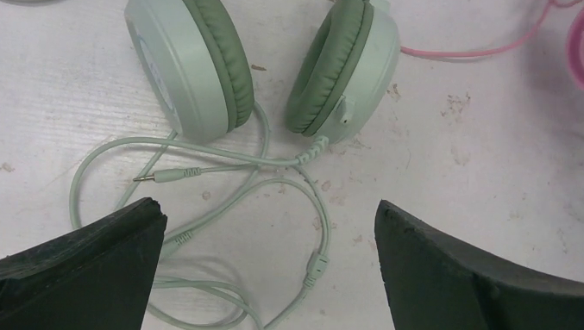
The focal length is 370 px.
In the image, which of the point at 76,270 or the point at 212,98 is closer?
the point at 76,270

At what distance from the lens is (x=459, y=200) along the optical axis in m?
0.360

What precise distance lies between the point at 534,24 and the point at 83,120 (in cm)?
43.6

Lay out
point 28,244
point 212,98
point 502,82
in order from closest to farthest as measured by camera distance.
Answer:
point 212,98 → point 28,244 → point 502,82

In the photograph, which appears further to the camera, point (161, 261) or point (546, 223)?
point (546, 223)

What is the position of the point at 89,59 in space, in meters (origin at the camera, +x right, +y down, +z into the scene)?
(-0.147, -0.077, 0.263)

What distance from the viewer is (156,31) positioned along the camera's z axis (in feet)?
0.622

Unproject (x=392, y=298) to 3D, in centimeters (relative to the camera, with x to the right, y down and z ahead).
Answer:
(3.3, 4.4, 12.5)

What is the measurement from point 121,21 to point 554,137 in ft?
1.401

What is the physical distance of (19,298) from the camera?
6.7cm

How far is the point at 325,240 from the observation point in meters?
0.316

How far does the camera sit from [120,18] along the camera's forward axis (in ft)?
0.886

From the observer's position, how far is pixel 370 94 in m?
0.225

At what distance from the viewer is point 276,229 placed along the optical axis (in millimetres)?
305

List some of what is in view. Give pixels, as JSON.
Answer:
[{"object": "thin mint cable", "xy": [317, 258]}]

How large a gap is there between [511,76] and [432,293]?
0.364 m

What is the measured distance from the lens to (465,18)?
0.364m
